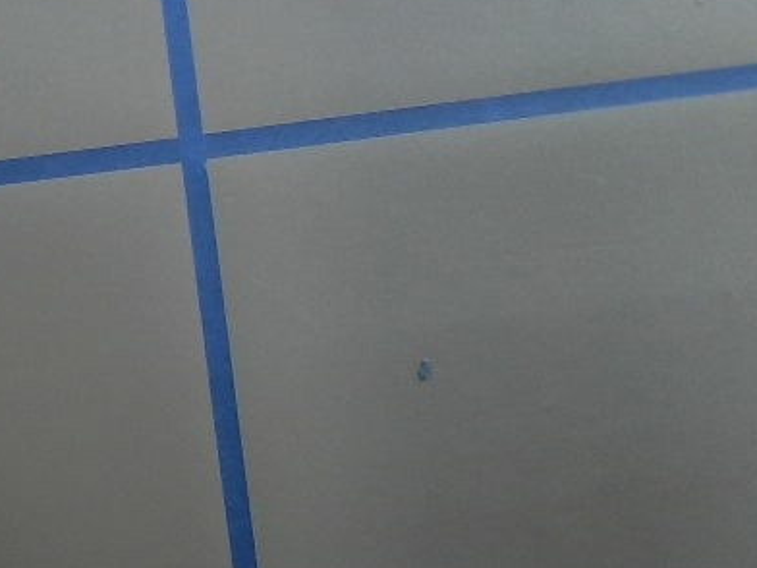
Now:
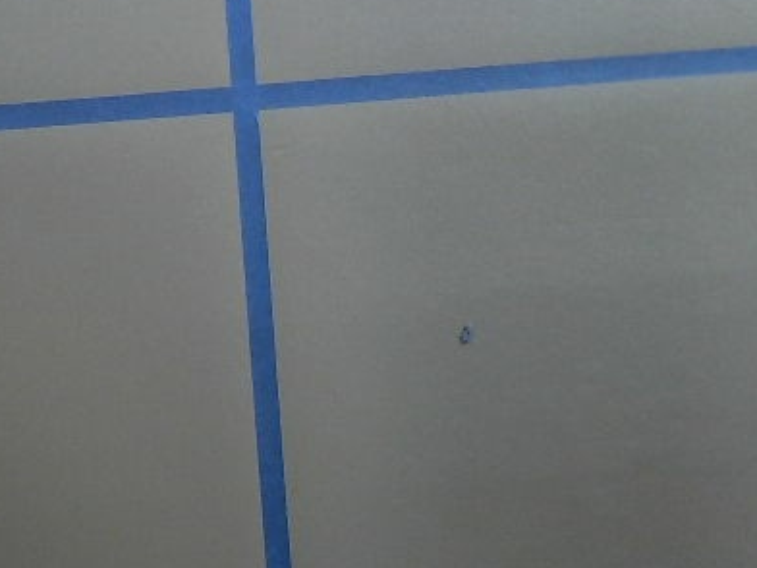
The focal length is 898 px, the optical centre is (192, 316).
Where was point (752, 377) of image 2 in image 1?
[709, 399]
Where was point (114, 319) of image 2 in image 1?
[75, 372]
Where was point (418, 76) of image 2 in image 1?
[361, 118]
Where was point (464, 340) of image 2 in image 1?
[422, 376]
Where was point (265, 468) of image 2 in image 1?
[231, 513]
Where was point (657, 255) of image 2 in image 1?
[608, 283]
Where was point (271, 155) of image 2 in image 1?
[221, 203]
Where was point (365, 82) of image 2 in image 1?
[310, 126]
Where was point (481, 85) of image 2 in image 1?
[424, 124]
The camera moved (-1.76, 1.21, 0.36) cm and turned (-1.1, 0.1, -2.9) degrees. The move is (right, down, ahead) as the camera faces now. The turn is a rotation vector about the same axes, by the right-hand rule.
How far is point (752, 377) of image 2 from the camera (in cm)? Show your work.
In image 1: (709, 399)
Lens distortion: small
With the camera's turn undone = (709, 399) rotated by (1.1, -0.1, 2.9) degrees = (702, 407)
Parallax in x = 702 - 752 = -50 px
Pixels from centre = 702 - 192 = 510 px
Depth = (focal length * move right - pixels from centre * move ahead) / parallax = (898 * (-1.76) - 510 * 0.36) / (-50) = (-1580.48 - 183.6) / (-50) = -1764.08 / (-50) = 35.3 cm
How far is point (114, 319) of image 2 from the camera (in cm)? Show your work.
In image 1: (75, 372)
Lens distortion: small
With the camera's turn undone = (75, 372) rotated by (1.1, -0.1, 2.9) degrees = (71, 349)
Parallax in x = 71 - 114 = -43 px
Pixels from centre = 71 - 192 = -121 px
Depth = (focal length * move right - pixels from centre * move ahead) / parallax = (898 * (-1.76) - (-121) * 0.36) / (-43) = (-1580.48 - (-43.56)) / (-43) = -1536.92 / (-43) = 35.7 cm
